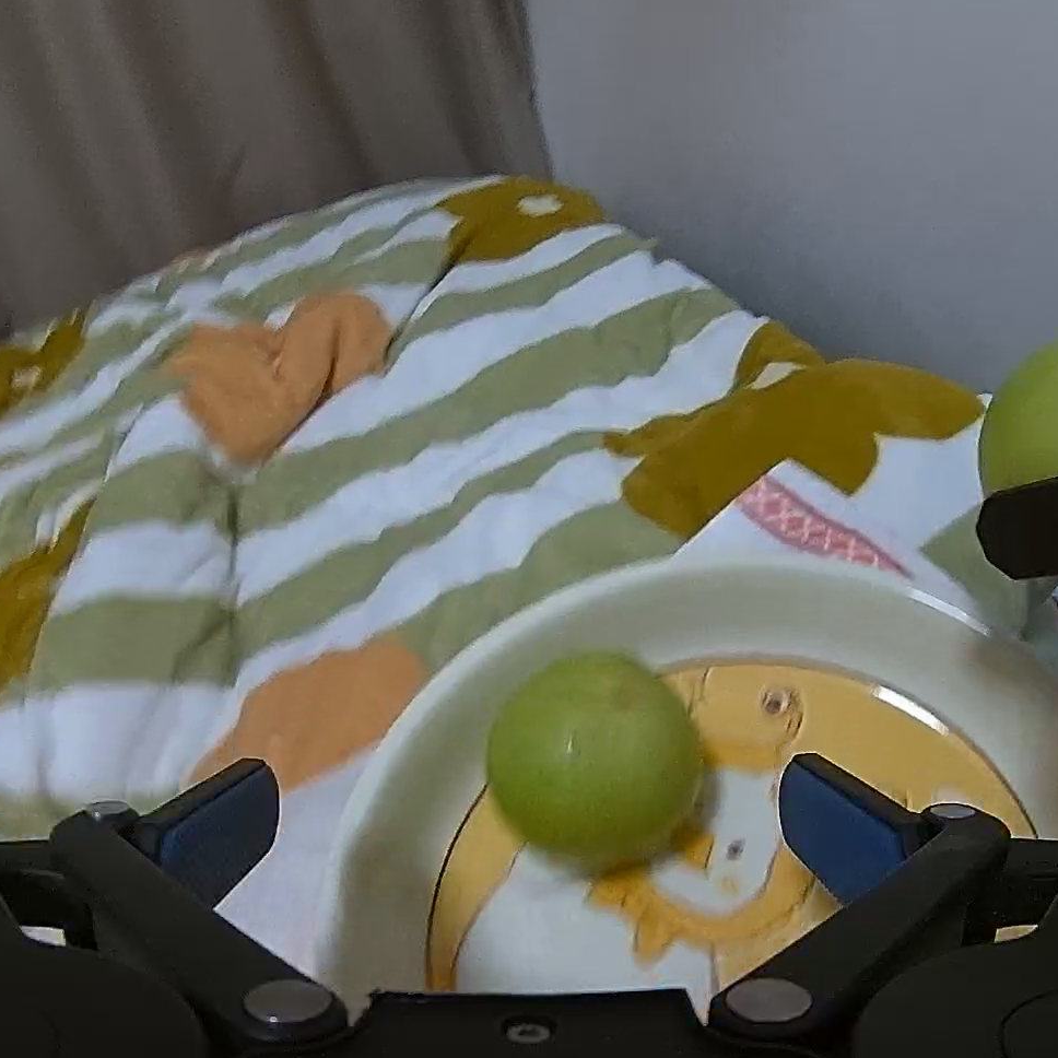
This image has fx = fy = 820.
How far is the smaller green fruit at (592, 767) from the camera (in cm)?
19.6
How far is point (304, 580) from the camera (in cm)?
57.2
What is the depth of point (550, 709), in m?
0.190
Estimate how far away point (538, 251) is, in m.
0.819
